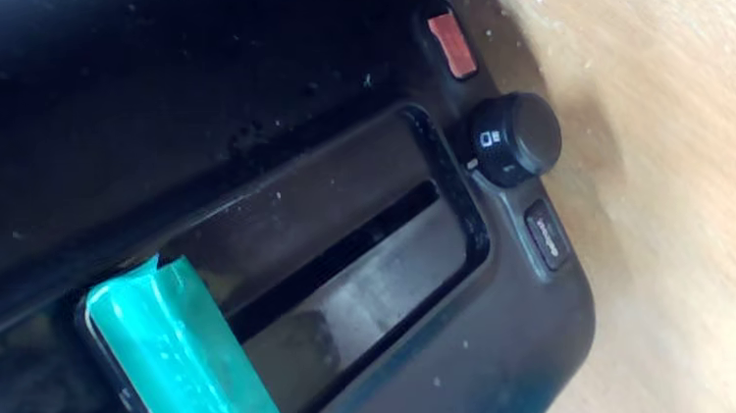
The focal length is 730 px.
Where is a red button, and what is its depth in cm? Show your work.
Pixel: (450, 43)
Edge pixels: (438, 15), (468, 76)
Size in pixels = sqrt((468 - 438)**2 + (76 - 15)**2) = 68 px
Real size ~ 2.8 cm
Depth = focal length * real size / size in pixels = 730 * 2.8 / 68 = 30.1 cm
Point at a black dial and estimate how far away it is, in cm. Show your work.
Pixel: (516, 139)
Edge pixels: (504, 94), (526, 181)
Size in pixels = sqrt((526 - 504)**2 + (181 - 94)**2) = 90 px
Real size ~ 3.6 cm
Depth = focal length * real size / size in pixels = 730 * 3.6 / 90 = 29.2 cm
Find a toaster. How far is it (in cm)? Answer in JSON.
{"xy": [89, 66], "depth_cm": 20.3}
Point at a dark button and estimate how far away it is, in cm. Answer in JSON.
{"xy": [547, 233], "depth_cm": 32.3}
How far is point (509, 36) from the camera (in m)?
0.346
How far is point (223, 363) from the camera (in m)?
0.180
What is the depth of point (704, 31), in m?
0.296
